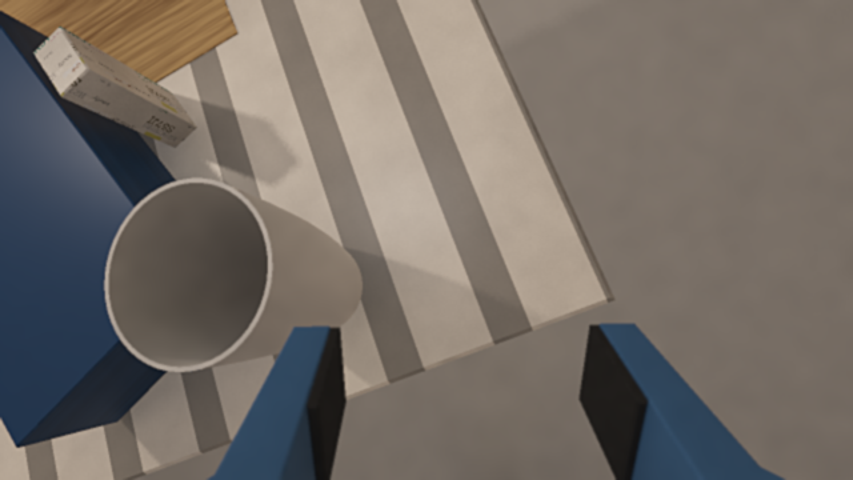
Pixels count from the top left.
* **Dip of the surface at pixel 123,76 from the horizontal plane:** 90°
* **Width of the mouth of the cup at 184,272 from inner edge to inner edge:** 6.2 cm
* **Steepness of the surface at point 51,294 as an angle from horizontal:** 0°
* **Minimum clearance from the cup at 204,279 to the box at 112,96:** 9.8 cm
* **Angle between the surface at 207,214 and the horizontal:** 89°
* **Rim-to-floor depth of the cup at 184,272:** 10.1 cm
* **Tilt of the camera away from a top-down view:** 16°
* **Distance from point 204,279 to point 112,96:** 11.0 cm
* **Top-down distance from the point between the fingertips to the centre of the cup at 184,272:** 10.0 cm
